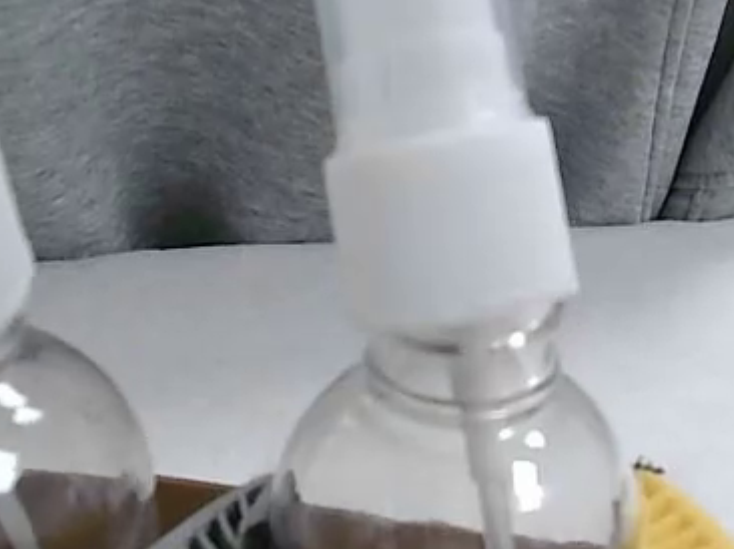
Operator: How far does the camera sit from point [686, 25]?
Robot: 31.8 cm
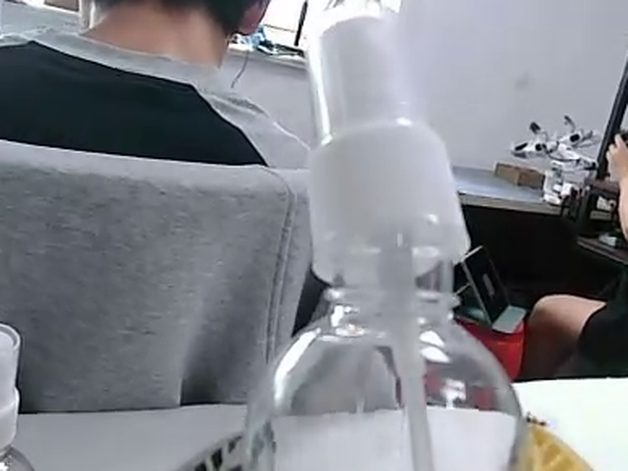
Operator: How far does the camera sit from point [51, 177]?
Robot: 44.2 cm
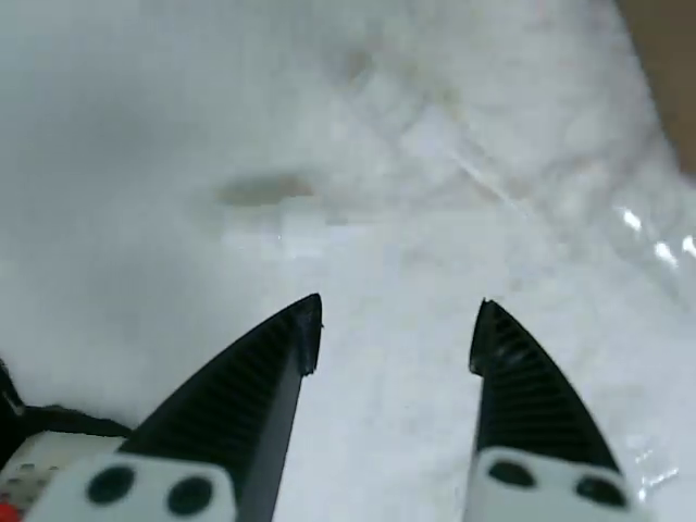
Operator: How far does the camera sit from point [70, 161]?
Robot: 19.3 cm
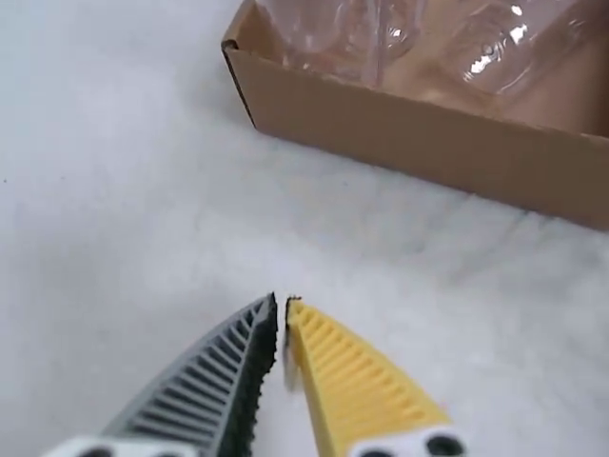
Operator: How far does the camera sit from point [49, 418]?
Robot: 15.5 cm
